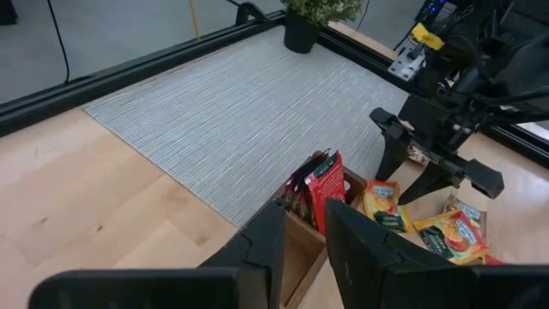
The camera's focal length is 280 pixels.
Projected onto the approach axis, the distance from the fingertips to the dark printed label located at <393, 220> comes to 21.2 centimetres.
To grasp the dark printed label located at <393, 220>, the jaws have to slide right.
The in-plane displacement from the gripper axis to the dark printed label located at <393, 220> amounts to 14.0 centimetres to the right and 14.3 centimetres down.
